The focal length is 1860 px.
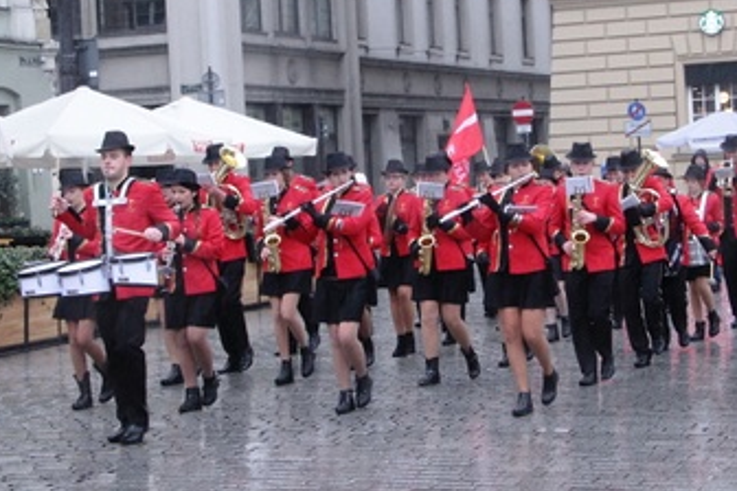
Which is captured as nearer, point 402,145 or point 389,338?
point 389,338

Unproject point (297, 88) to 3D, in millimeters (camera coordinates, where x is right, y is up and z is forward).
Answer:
(-1756, 3863, 45740)

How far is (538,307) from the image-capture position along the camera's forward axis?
13137 mm

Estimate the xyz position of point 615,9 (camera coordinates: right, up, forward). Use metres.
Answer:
(5.19, 4.95, 38.80)

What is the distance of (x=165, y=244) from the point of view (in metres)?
12.8

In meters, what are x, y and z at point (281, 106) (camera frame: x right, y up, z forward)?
(-2.11, 3.39, 45.17)

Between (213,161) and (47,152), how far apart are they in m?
5.12

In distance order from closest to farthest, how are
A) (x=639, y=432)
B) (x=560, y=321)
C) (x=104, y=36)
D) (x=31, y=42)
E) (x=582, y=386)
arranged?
(x=639, y=432) → (x=582, y=386) → (x=560, y=321) → (x=31, y=42) → (x=104, y=36)

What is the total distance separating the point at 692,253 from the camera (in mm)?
17433

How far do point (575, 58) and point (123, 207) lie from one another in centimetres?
2780

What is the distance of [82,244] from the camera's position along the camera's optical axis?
1392 cm

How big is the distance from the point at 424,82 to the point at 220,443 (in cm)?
4226

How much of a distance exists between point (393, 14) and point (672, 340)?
34.8m

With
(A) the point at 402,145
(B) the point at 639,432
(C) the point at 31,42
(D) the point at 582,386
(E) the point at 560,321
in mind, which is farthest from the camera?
(A) the point at 402,145

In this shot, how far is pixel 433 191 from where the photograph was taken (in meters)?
14.0

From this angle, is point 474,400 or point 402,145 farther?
point 402,145

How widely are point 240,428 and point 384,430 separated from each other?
3.59 ft

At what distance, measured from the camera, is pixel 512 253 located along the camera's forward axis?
13221mm

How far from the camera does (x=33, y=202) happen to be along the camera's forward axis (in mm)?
37207

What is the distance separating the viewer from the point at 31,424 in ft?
45.5

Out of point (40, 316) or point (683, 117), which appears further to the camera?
point (683, 117)

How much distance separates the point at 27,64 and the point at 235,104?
6.25 meters

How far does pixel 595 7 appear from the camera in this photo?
128ft
